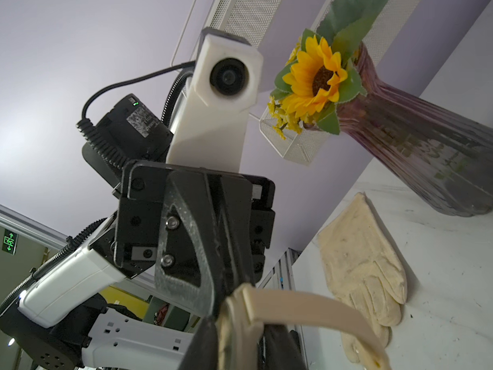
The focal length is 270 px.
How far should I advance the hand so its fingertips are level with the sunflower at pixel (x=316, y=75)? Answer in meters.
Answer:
0.222
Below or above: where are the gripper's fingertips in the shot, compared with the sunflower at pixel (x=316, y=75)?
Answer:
below
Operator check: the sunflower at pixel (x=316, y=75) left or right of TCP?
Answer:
right
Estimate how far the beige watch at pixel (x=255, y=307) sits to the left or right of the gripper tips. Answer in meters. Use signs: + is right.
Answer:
+0.004
